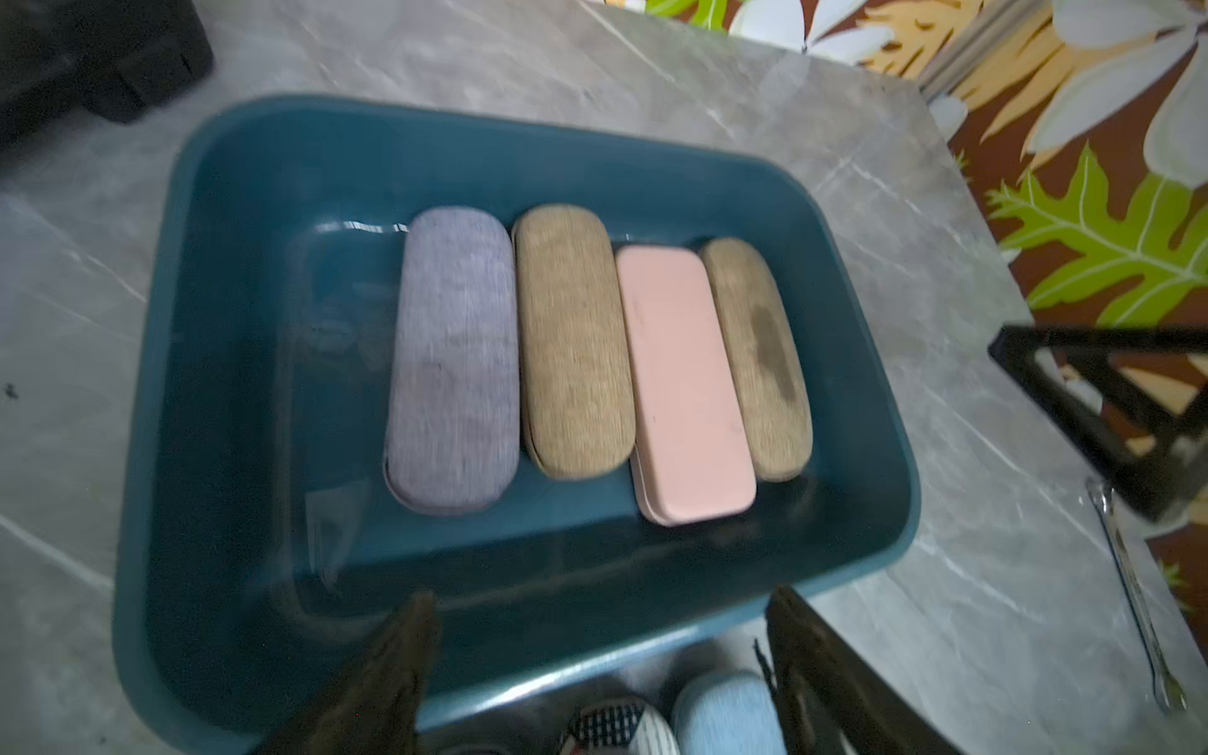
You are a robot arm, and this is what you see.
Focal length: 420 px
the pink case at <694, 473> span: 163 millimetres.
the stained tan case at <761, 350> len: 161 millimetres.
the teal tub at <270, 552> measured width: 352 millimetres.
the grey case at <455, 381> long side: 158 millimetres.
